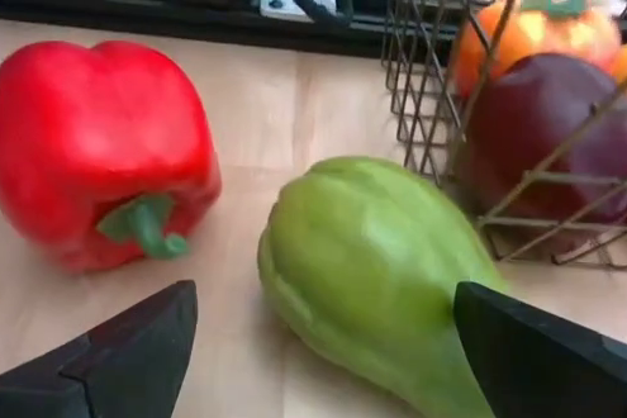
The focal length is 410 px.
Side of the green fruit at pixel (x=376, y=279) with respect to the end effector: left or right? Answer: right
